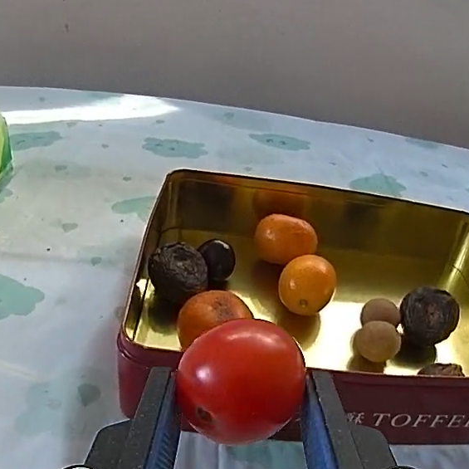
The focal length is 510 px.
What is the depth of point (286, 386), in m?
0.110
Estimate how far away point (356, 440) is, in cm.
9.3
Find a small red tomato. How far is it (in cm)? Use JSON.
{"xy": [242, 375], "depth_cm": 10.7}
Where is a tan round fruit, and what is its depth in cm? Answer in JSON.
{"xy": [376, 341], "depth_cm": 27.8}
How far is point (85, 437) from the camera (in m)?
0.218
